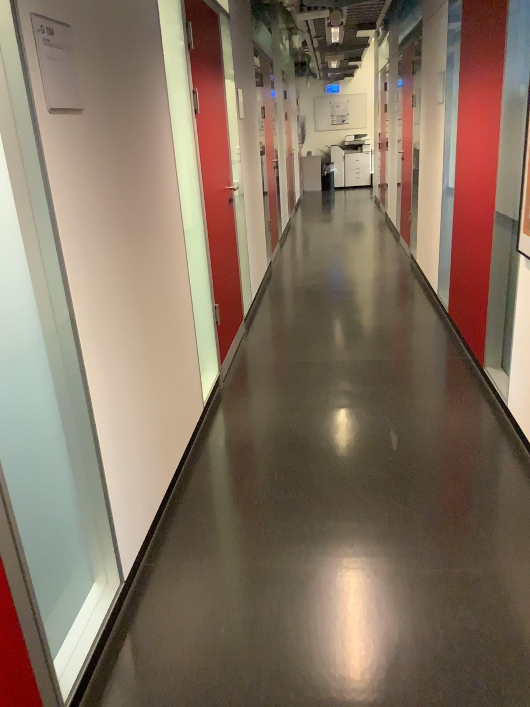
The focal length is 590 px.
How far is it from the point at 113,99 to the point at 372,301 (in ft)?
11.0

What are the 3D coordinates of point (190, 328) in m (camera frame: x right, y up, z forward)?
(-0.35, 0.08, 2.80)

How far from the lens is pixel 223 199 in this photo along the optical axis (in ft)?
12.5

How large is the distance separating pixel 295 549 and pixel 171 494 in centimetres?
59

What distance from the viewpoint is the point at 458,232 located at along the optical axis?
12.2 ft

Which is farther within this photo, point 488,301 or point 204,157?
point 204,157

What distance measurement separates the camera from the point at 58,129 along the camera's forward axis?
59.0 inches

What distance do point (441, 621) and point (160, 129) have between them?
2.04 m

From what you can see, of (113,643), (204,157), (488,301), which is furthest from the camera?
(204,157)

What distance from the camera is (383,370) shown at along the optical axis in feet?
11.7

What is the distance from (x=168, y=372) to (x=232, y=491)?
1.86 ft

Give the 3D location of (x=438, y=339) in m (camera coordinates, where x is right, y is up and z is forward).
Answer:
(1.18, 0.04, 3.96)

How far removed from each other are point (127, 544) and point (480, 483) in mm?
1409

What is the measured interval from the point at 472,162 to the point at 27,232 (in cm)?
275

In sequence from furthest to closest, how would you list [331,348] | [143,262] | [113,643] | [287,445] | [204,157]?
1. [331,348]
2. [204,157]
3. [287,445]
4. [143,262]
5. [113,643]

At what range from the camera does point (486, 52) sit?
10.7 feet

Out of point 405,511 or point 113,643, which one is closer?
point 113,643

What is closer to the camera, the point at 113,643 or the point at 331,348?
the point at 113,643

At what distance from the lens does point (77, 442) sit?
168 cm

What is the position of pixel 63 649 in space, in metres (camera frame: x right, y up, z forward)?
(-0.54, -0.81, 1.58)

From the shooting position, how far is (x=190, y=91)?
2955 millimetres

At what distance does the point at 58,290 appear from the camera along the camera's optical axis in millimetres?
1557

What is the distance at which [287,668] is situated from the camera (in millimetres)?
1639
